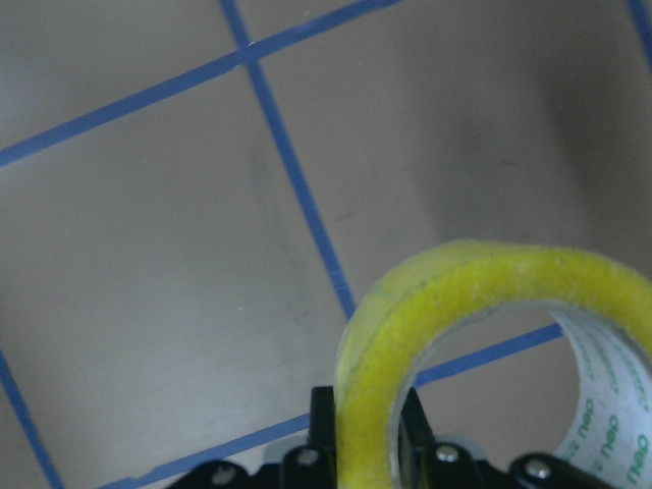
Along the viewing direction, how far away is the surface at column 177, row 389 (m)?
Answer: Around 0.328 m.
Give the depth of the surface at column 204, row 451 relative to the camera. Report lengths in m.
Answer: Around 0.331 m.
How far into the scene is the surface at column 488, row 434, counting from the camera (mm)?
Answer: Around 323 mm.
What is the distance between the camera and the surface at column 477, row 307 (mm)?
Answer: Around 129 mm.
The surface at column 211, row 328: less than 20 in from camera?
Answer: Yes.
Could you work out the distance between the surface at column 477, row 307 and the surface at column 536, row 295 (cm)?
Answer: Around 1.7 cm.
